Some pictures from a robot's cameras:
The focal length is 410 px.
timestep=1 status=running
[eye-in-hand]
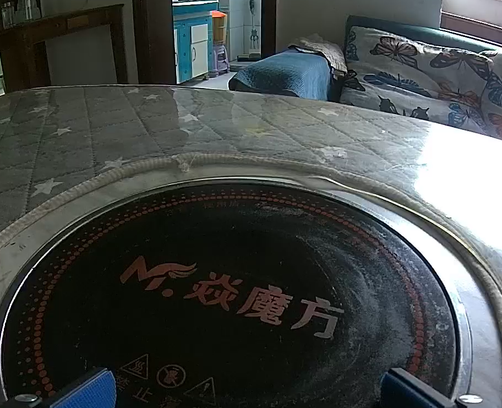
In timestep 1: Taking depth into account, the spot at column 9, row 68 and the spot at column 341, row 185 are 10 feet apart.
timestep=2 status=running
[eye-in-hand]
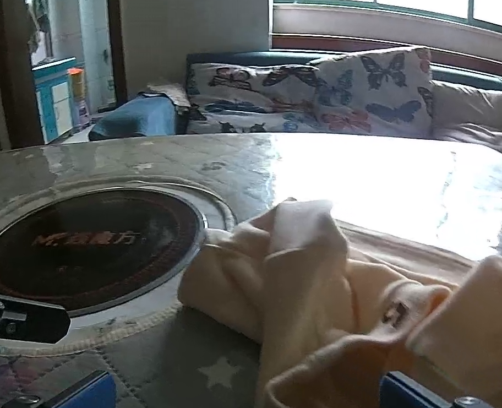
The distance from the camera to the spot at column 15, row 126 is 7 feet.
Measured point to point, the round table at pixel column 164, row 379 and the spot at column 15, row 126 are 8 feet apart.
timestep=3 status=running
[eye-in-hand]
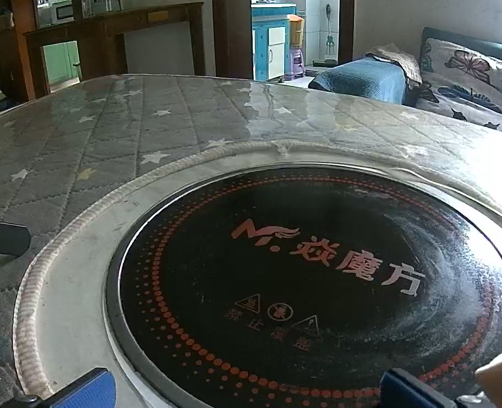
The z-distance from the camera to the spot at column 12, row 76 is 13 feet.
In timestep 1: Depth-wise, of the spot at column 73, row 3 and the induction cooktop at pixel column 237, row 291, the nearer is the induction cooktop at pixel column 237, row 291.
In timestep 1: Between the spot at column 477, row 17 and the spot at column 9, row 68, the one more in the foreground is the spot at column 477, row 17.
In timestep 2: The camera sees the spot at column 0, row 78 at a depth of 7 feet.
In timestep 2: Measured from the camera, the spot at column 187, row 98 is 6 feet away.
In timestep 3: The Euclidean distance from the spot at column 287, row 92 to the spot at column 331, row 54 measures 14 feet.
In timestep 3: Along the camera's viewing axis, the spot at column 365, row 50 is 6 feet out.
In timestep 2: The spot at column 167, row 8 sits 6 feet from the camera.
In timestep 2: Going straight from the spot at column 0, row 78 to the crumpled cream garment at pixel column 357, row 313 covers 9 feet.
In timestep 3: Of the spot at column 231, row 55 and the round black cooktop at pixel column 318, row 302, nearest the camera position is the round black cooktop at pixel column 318, row 302.
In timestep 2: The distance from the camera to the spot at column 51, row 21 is 12 feet.
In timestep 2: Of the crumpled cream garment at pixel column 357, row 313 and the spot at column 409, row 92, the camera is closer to the crumpled cream garment at pixel column 357, row 313.
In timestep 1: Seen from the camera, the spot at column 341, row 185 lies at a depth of 1 foot.
